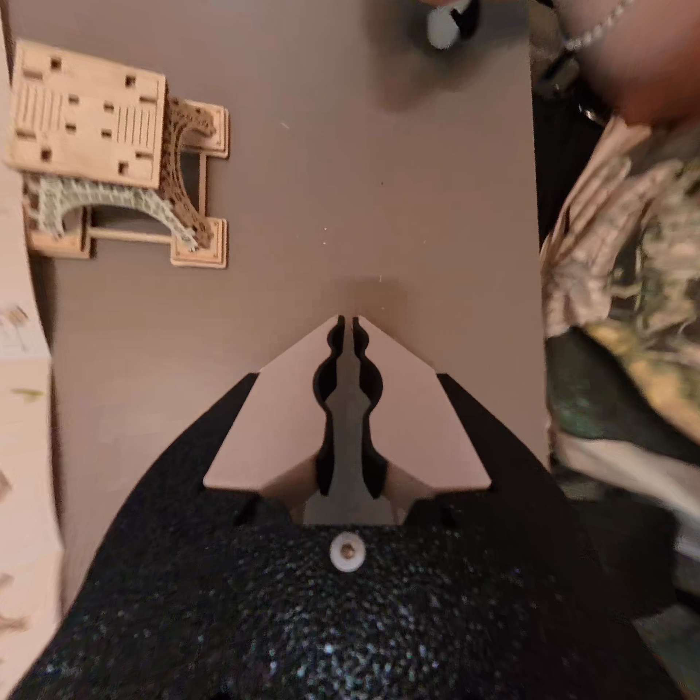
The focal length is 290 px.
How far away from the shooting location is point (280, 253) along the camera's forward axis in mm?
161

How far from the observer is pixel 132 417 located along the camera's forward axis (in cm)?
14.1

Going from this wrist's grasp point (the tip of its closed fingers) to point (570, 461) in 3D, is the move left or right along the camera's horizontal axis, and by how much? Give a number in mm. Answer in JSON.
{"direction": "right", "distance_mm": 225}

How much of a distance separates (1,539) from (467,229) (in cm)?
28.2

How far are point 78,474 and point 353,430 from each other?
0.131m

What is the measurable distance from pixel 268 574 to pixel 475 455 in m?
0.051

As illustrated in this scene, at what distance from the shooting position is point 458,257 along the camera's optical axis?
0.188 metres

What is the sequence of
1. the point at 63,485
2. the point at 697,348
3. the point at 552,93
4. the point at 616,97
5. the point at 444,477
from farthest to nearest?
the point at 552,93, the point at 616,97, the point at 697,348, the point at 63,485, the point at 444,477

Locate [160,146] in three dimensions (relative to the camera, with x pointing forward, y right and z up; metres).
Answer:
(0.115, -0.074, 0.079)

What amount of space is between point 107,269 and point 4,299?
37 millimetres

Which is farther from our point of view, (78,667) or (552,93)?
(552,93)

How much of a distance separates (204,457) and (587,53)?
35.9cm

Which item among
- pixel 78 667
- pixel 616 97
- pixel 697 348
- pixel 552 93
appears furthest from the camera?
pixel 552 93

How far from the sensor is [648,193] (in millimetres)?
216

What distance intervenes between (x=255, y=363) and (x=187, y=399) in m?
0.037

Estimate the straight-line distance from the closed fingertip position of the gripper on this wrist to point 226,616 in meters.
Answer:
0.123

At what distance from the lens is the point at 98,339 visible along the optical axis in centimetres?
13.9

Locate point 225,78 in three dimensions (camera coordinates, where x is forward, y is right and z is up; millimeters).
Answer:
(157, -67, 146)

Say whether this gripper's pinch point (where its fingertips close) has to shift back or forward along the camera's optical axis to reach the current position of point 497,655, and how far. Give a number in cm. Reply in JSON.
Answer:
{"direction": "back", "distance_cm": 11.3}

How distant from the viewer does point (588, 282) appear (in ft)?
0.729

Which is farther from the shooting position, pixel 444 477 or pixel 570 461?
pixel 570 461

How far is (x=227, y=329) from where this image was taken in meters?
0.153

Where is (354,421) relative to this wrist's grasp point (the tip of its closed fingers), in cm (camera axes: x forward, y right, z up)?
(1.4, 0.3, -5.5)

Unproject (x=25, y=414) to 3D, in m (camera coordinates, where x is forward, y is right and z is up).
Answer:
(0.127, -0.140, -0.028)

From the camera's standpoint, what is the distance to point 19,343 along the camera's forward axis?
12.7cm

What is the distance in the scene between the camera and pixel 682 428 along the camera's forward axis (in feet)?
0.665

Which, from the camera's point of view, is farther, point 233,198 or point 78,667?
point 233,198
